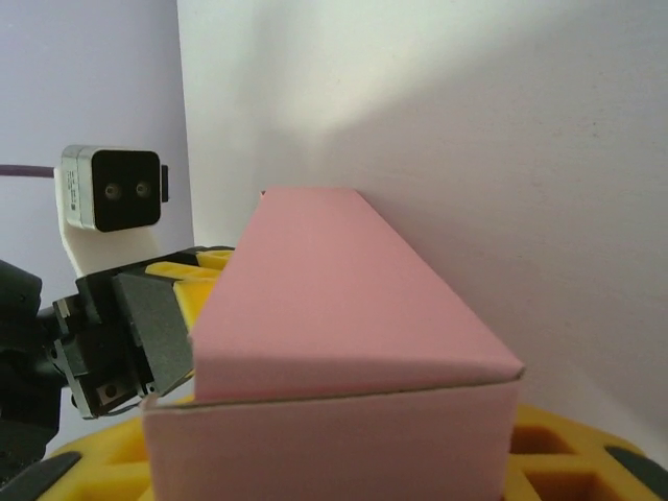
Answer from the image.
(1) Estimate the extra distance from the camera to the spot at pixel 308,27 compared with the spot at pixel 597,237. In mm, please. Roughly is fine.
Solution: approximately 110 mm
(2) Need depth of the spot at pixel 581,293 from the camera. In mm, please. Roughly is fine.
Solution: approximately 95 mm
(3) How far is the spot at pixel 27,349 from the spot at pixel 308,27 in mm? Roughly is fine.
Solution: approximately 219 mm
